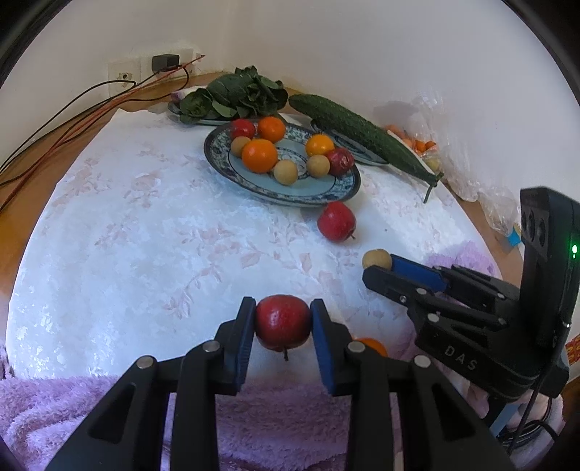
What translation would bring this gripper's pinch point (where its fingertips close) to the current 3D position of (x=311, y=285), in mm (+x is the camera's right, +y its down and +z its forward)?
(22, -7, 26)

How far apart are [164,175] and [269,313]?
169 millimetres

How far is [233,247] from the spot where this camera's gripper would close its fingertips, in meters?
0.057

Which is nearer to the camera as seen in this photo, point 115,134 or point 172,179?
point 172,179

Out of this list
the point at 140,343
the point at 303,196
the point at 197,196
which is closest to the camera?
the point at 140,343

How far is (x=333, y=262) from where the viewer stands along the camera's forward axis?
17.4 cm

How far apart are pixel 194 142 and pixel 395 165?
281 mm

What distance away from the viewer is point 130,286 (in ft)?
0.393

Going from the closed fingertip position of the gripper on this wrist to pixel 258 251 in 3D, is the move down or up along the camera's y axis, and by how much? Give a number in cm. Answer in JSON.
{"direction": "up", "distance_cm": 3.1}

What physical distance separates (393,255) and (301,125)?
29.1 cm

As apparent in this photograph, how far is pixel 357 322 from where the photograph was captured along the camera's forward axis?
14.7cm

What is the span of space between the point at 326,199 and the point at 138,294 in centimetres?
17.5

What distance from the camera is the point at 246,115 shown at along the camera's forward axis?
0.261 m

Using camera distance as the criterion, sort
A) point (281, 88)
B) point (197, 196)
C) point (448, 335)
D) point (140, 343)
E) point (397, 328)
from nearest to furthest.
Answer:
point (448, 335) < point (140, 343) < point (397, 328) < point (197, 196) < point (281, 88)

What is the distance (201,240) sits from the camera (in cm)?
15.5

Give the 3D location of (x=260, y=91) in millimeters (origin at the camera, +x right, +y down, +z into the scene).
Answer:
(-28, -222, 257)

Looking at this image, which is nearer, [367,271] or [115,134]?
[367,271]

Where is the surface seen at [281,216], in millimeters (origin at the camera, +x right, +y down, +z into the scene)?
(0, -26, 190)

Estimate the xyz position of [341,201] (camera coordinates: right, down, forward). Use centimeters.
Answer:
(5.6, -4.2, 19.5)

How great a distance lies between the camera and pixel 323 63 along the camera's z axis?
446mm

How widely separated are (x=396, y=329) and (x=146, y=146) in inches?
12.51

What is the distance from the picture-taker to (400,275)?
0.136m

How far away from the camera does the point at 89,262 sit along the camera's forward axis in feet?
0.386

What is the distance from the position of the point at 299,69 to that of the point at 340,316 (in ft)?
2.147

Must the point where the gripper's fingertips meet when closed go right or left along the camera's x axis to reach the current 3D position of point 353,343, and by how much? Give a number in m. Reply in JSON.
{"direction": "right", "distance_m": 0.029}

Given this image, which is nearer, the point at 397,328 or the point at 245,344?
the point at 245,344

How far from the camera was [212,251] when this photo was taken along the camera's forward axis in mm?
153
